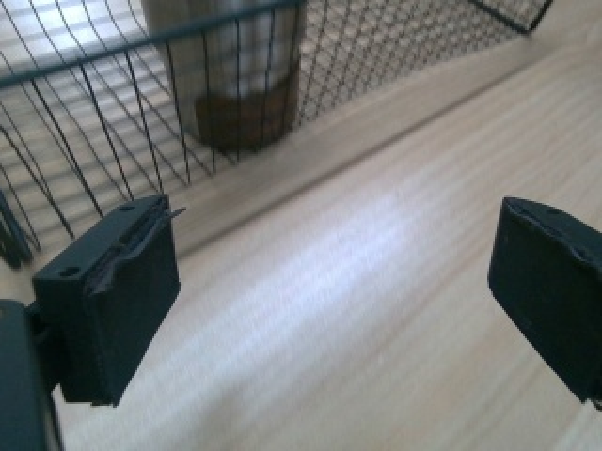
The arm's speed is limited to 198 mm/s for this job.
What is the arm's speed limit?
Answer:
198 mm/s
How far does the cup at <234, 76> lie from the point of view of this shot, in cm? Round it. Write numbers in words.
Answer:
seventeen centimetres
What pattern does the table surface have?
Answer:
Light wood grain
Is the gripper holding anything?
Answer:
No, it's empty.
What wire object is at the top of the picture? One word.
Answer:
Basket
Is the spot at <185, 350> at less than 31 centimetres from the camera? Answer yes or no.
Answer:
yes
